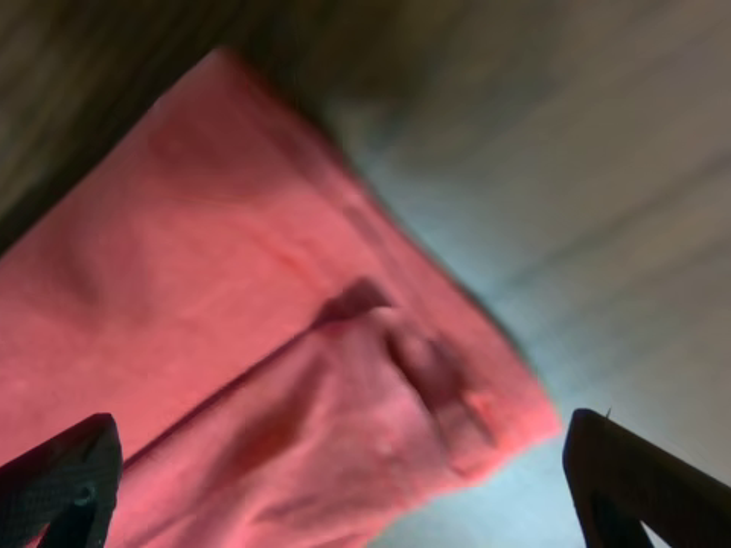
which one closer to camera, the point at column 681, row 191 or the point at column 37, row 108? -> The point at column 37, row 108 is closer to the camera.
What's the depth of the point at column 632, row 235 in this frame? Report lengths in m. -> Close to 0.146 meters.
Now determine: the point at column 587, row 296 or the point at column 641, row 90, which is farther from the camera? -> I'd go with the point at column 587, row 296.
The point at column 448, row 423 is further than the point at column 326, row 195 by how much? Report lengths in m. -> 0.039 meters, approximately.
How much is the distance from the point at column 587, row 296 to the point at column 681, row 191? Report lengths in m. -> They're about 0.038 meters apart.
